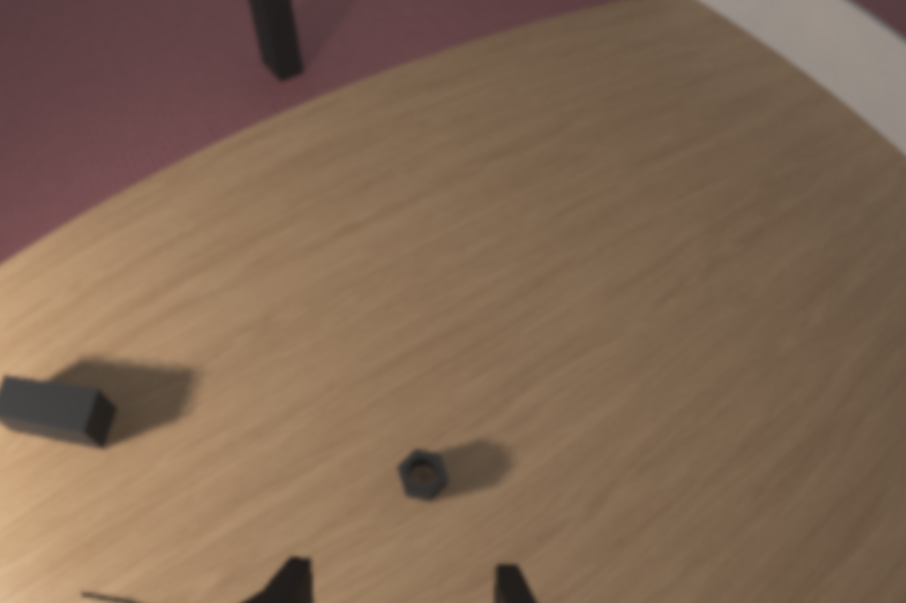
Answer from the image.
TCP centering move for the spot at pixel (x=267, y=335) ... left: 0.138 meters, up: 0.050 meters
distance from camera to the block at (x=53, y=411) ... 0.428 meters
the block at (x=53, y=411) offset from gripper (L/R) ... left: 0.305 meters
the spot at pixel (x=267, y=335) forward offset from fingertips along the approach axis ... 0.353 meters
